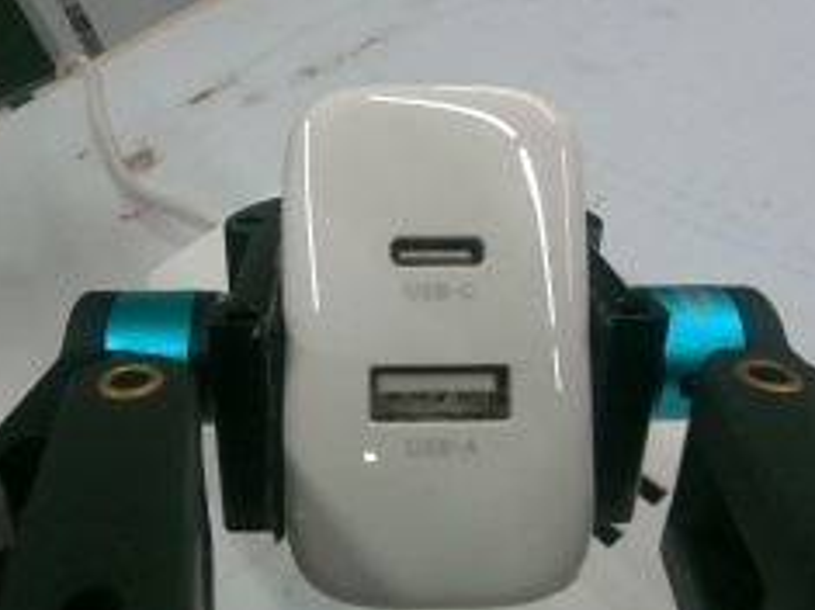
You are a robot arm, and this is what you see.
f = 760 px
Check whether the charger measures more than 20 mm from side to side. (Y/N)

Y

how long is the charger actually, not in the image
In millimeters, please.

roughly 59 mm

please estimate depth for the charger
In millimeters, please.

roughly 84 mm

